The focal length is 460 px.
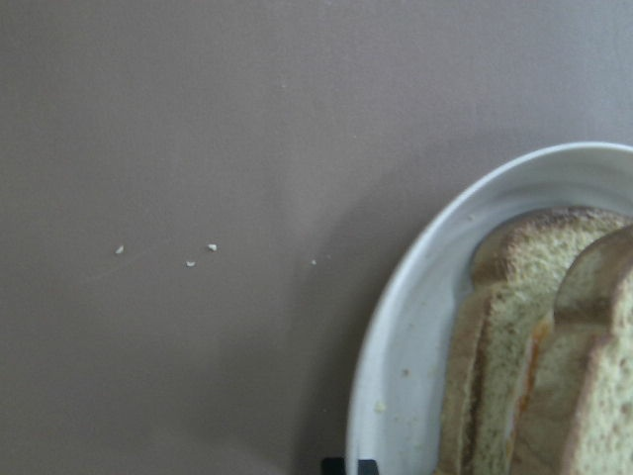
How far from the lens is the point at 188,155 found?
0.148 m

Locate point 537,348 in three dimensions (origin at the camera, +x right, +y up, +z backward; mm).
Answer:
(70, -35, -146)

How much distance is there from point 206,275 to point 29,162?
61 millimetres

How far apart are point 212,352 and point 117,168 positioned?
66 millimetres

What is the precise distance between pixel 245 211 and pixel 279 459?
84 mm

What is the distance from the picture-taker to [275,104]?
15.5 cm

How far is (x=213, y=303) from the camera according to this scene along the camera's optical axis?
15.0cm

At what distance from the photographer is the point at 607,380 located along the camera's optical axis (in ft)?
0.407

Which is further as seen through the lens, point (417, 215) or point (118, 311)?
point (417, 215)

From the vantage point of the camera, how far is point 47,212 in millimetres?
137

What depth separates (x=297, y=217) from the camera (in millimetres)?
157

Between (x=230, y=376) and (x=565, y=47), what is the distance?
180 mm

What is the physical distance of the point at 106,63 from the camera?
0.141 meters

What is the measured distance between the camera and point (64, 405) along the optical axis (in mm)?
138

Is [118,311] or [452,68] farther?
[452,68]

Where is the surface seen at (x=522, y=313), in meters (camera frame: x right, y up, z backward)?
(0.070, -0.025, -0.157)

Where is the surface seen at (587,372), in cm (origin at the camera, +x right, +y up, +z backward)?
(7.3, -3.6, -12.4)

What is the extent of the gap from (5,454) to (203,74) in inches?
5.05

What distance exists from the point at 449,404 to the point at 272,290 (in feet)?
0.241

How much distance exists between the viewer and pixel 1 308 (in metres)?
0.133
